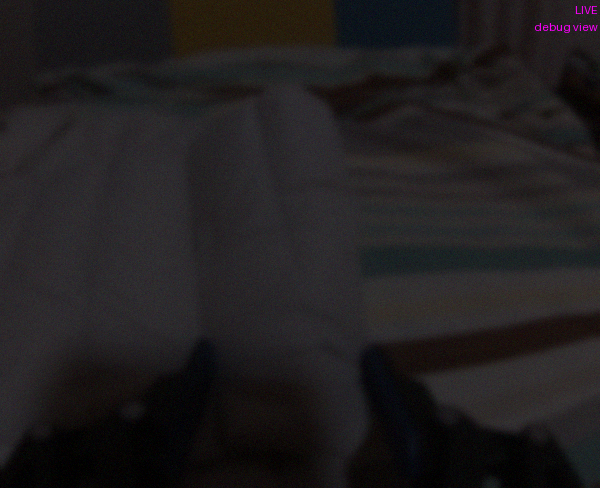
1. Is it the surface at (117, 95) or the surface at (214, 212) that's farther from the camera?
the surface at (117, 95)
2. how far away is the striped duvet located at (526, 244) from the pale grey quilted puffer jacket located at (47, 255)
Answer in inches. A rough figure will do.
~10 inches
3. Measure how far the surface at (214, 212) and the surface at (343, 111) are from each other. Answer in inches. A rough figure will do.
~7 inches
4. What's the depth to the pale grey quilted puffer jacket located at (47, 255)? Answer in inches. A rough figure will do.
~4 inches
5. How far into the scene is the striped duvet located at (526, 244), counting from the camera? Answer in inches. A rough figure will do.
~7 inches
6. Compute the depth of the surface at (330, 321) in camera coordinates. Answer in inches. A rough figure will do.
~4 inches
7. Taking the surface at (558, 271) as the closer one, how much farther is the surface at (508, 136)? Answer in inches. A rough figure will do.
~3 inches
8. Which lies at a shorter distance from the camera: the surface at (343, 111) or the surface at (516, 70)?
the surface at (343, 111)
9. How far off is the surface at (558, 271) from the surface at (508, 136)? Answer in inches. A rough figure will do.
~5 inches
